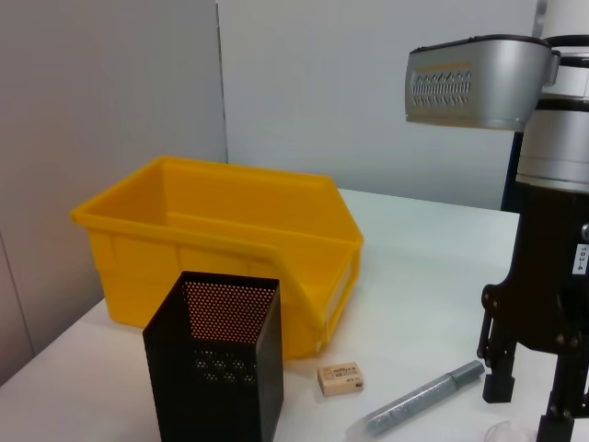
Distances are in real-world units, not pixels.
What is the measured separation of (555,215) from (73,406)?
363 millimetres

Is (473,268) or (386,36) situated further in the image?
(386,36)

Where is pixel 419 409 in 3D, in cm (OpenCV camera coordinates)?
(9.6, 13.7, 41.5)

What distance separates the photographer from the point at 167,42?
652 millimetres

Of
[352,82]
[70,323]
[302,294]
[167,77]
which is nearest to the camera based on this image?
[302,294]

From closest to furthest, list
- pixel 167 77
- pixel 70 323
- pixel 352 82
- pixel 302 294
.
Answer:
pixel 302 294
pixel 70 323
pixel 167 77
pixel 352 82

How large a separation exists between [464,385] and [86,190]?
0.39 meters

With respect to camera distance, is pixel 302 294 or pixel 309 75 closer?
pixel 302 294

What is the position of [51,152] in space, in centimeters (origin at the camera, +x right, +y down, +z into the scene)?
(-21.4, -6.4, 51.2)

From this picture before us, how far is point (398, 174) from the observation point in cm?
78.9

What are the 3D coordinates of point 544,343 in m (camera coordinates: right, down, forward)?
(0.123, 0.058, 0.273)

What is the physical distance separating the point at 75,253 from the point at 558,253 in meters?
0.45

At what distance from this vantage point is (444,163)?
76.3 centimetres

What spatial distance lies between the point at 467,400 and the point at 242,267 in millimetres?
198

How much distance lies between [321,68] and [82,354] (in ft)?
1.54

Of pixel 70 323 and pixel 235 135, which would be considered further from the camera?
pixel 235 135

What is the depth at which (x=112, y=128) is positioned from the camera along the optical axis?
58.4 cm

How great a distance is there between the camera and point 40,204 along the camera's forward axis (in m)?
0.51

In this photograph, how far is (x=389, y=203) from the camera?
733 millimetres

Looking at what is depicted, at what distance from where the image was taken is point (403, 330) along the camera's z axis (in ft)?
1.65

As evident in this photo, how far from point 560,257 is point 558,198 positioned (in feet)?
0.09

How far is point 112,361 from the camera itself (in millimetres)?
474

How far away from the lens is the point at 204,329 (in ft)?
1.36
